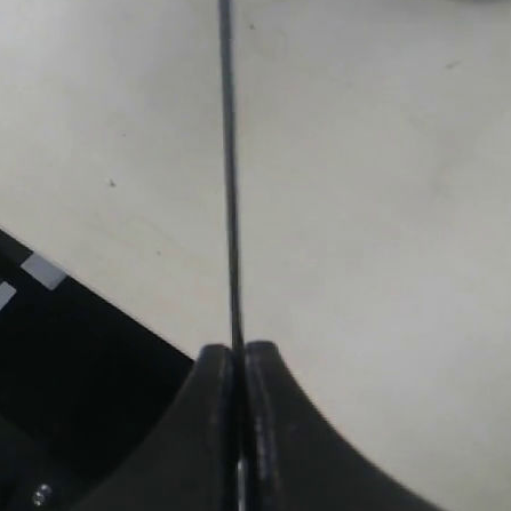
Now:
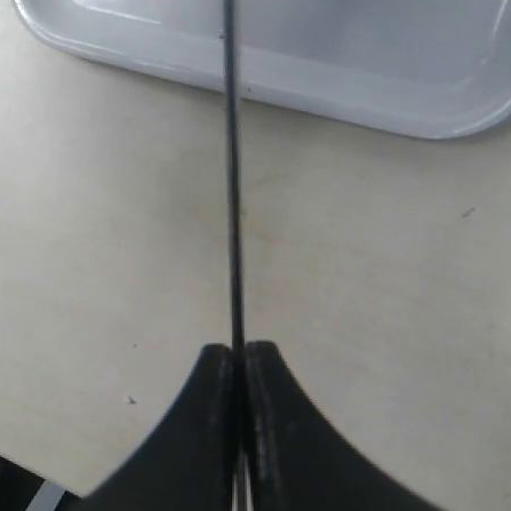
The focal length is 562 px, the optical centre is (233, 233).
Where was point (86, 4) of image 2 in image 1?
out of view
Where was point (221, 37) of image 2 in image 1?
out of view
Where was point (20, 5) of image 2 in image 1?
out of view
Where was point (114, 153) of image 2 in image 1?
out of view
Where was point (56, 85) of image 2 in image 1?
out of view
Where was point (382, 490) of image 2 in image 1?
on the gripper
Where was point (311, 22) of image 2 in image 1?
out of view
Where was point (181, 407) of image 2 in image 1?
on the gripper
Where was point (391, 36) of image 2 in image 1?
out of view
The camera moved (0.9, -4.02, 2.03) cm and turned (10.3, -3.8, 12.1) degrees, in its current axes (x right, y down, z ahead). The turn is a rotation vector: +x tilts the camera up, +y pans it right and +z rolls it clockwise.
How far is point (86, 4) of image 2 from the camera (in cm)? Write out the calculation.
Same point in image 1: out of view, so can't triangulate
Estimated depth: about 22.3 cm
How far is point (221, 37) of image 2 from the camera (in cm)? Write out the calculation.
Same point in image 1: out of view, so can't triangulate
Estimated depth: about 20.9 cm
